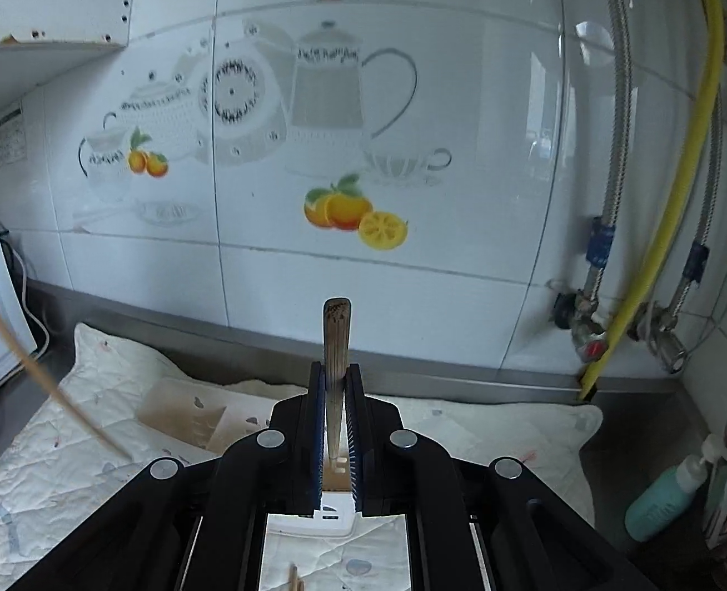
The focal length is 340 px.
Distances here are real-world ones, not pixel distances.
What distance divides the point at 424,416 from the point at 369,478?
32.1cm

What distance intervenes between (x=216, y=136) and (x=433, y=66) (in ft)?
0.715

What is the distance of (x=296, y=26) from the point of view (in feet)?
0.769

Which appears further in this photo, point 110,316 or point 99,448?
point 110,316

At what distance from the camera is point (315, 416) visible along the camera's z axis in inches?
3.58

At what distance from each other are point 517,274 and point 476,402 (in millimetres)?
152

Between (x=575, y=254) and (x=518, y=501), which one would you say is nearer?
(x=518, y=501)

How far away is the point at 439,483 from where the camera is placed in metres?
0.066

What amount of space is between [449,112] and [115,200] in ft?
1.313

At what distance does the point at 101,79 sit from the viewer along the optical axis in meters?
0.262

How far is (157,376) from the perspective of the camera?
16.33 inches

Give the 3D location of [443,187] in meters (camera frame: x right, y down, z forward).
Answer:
(0.073, -0.096, 0.292)

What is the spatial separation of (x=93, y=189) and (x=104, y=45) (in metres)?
0.200

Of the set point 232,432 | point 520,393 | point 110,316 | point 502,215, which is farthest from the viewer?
point 110,316

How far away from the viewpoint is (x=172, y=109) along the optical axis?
0.923ft

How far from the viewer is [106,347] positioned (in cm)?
41.4

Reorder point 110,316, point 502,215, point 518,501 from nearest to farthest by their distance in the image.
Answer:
point 518,501 < point 502,215 < point 110,316

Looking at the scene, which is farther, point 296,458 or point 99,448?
point 99,448

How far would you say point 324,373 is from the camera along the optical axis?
118mm

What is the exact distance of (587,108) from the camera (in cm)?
23.1

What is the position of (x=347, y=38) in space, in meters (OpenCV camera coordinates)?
(-0.008, -0.224, 0.238)

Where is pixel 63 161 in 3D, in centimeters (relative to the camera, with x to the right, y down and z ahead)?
(-42.4, -19.3, 32.0)

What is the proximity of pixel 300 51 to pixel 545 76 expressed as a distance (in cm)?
22.1
